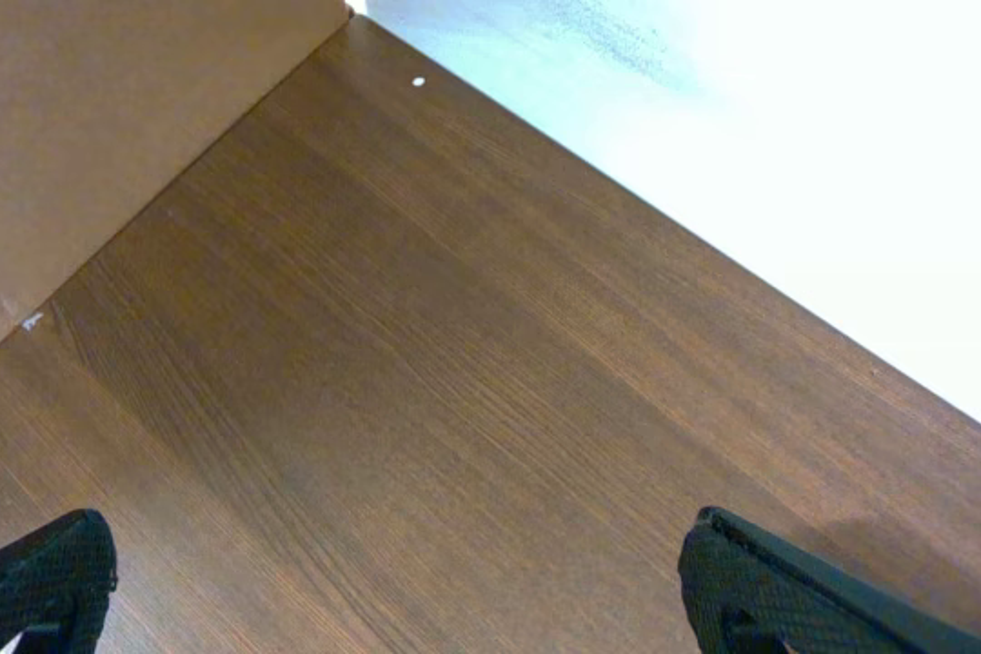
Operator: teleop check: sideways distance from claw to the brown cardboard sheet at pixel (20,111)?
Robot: Probably 26.1 cm left.
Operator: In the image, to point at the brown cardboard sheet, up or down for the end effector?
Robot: Up, in the camera frame.
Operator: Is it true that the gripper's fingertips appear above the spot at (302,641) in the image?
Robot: Yes.
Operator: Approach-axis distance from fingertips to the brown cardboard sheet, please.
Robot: Still 34.4 cm.
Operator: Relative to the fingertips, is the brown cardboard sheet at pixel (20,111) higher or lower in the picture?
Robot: In the picture, the brown cardboard sheet at pixel (20,111) appears higher than the fingertips.
